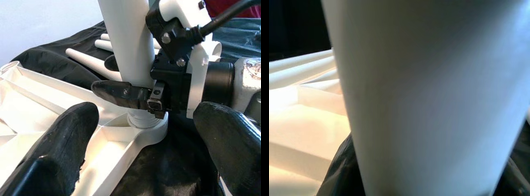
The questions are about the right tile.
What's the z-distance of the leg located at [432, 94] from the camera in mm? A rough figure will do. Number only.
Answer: 49
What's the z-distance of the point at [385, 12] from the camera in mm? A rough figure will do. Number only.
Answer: 44
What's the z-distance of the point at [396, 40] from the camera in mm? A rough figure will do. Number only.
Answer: 46
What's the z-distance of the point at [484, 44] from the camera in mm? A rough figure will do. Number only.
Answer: 45
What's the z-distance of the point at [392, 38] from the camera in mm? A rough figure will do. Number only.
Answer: 47
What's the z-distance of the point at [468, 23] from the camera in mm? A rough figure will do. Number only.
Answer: 43
